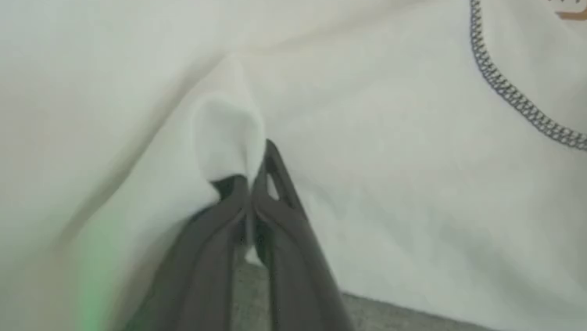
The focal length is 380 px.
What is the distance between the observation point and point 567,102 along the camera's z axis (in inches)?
6.99

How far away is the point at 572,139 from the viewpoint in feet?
0.577

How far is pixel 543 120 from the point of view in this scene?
174 mm

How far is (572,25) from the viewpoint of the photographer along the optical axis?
0.609ft
